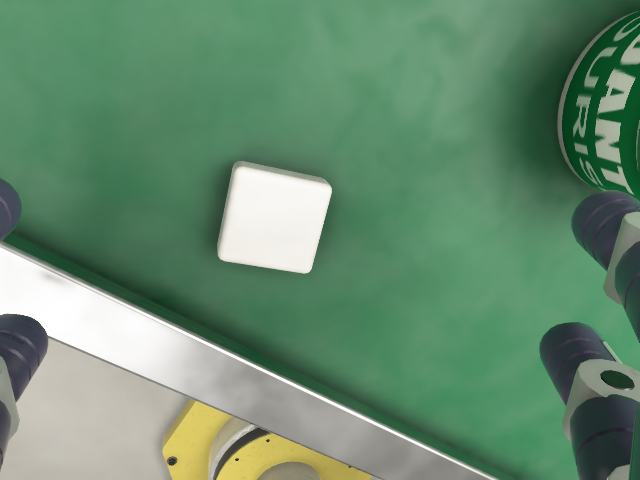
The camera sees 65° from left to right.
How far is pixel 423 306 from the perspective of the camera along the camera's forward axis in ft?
1.009

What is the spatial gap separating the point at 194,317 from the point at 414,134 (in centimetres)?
15.8

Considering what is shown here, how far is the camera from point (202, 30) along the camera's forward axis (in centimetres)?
23.1

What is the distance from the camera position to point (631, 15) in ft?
0.857

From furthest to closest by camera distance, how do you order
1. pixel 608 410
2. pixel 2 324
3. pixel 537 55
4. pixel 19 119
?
pixel 537 55
pixel 19 119
pixel 2 324
pixel 608 410

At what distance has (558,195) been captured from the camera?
0.983 ft

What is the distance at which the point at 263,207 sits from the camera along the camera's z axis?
245 mm

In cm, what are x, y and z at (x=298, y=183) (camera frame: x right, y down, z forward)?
(-1.1, -2.8, 24.5)

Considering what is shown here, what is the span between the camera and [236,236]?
24.7 centimetres

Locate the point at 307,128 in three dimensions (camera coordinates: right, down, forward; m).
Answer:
(-0.006, -0.057, 0.256)

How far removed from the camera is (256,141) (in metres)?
0.253

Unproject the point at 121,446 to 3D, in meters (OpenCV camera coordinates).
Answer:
(-0.500, 0.520, 1.257)

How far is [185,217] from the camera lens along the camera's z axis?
0.851 ft

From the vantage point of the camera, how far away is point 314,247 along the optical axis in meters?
0.258

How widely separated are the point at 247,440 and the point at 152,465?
33.2 centimetres

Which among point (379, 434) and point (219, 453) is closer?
point (379, 434)

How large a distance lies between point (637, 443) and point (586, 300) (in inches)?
10.92

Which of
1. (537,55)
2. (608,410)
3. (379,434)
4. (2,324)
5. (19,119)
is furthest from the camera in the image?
(379,434)

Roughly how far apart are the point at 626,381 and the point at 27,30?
277 millimetres

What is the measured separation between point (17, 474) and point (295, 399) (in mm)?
1280

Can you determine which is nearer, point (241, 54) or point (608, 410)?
point (608, 410)

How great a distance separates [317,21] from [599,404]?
19.9cm

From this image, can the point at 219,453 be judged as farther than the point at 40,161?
Yes
